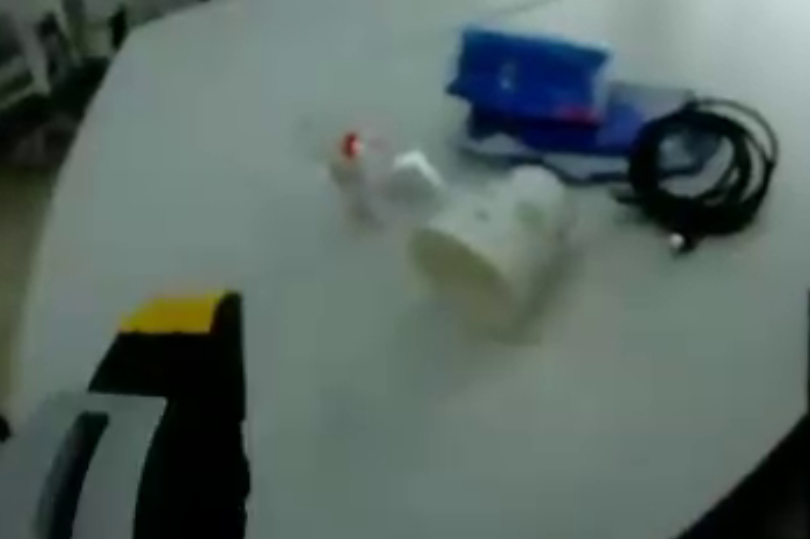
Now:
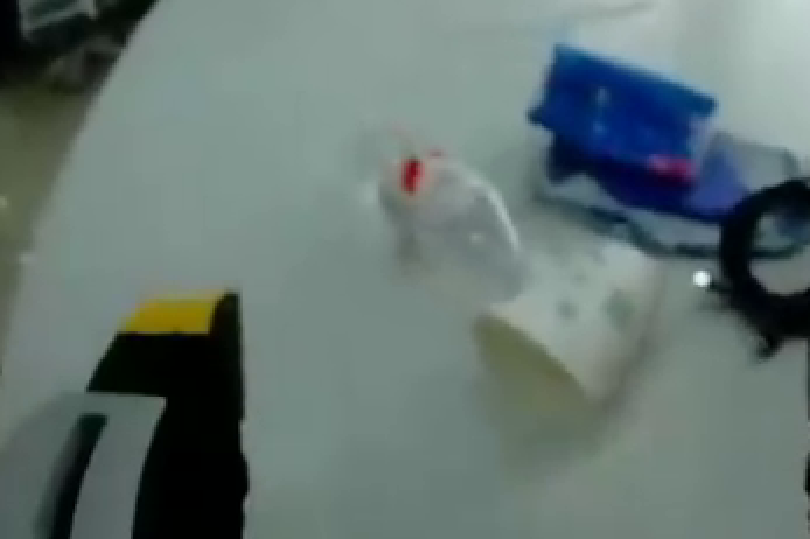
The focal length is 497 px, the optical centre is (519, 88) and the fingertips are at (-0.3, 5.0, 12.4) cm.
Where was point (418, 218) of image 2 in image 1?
[365, 186]
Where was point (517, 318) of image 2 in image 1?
[440, 225]
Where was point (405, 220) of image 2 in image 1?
[354, 189]
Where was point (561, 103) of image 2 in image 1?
[474, 77]
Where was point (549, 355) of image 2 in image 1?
[471, 250]
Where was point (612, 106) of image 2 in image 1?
[519, 72]
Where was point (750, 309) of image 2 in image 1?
[662, 216]
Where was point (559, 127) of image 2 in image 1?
[474, 95]
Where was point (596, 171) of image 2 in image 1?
[512, 128]
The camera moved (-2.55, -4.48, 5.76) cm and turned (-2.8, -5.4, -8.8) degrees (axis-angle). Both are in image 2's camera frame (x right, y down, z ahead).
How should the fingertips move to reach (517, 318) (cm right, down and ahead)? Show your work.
Same point in image 1: (440, 225)
Lens distortion: too large to triangulate
Estimated depth ~ 19.4 cm
Right of the camera ~ -0.1 cm
Down from the camera ~ 9.7 cm
Offset = (right, down, depth) - fingertips = (-0.1, 9.7, 19.4) - (-0.3, 5.0, 12.4) = (0.2, 4.7, 7.0) cm
Between the fingers? no
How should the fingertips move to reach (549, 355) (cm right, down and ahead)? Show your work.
Same point in image 1: (471, 250)
Lens distortion: too large to triangulate
Estimated depth ~ 18.3 cm
Right of the camera ~ 1.3 cm
Down from the camera ~ 11.0 cm
Offset = (right, down, depth) - fingertips = (1.3, 11.0, 18.3) - (-0.3, 5.0, 12.4) = (1.6, 6.0, 5.9) cm
Between the fingers? no
